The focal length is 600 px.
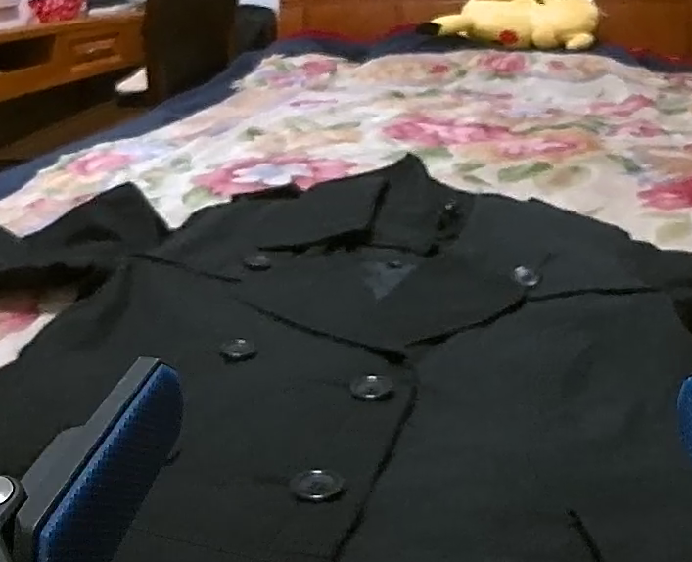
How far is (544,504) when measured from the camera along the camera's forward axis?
239 millimetres

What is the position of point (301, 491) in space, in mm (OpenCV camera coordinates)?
(-21, 94, 260)

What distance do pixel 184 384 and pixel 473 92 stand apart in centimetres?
114.1

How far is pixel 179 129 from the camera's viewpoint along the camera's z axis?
3.531 feet

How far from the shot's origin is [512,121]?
102.0 cm

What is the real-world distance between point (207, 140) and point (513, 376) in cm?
79.0

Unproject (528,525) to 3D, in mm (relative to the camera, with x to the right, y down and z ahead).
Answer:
(72, 105, 231)

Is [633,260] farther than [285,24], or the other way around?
[285,24]

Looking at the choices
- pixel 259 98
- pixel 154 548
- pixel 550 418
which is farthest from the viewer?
pixel 259 98

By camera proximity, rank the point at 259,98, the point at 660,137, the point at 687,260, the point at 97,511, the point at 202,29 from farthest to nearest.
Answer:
the point at 202,29 → the point at 259,98 → the point at 660,137 → the point at 687,260 → the point at 97,511

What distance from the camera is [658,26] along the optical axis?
5.035ft

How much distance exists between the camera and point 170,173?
813 millimetres

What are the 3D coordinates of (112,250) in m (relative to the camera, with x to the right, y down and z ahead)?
(-0.197, -0.021, 0.482)

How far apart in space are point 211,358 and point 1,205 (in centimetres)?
53.1

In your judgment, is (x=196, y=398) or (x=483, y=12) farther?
(x=483, y=12)

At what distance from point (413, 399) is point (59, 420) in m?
0.203

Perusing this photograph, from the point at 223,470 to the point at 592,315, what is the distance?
241 millimetres

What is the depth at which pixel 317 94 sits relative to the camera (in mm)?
1319

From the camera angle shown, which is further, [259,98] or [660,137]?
[259,98]

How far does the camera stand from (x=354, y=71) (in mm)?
1510

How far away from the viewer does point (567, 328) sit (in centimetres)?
36.4

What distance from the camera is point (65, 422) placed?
31.4 cm

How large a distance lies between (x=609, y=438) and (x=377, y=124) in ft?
2.714
